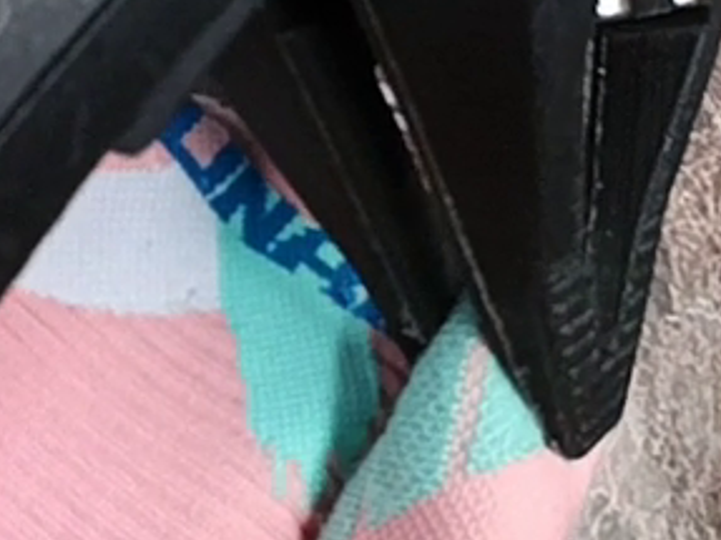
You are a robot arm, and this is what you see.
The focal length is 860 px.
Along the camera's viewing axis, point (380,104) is 10.2 centimeters out.
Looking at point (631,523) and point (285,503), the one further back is point (631,523).
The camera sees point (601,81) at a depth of 11.5 centimeters.
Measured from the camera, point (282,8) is 9.4 centimeters away.
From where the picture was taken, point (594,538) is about 14.9 centimeters away.
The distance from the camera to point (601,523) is 15.1 centimeters.
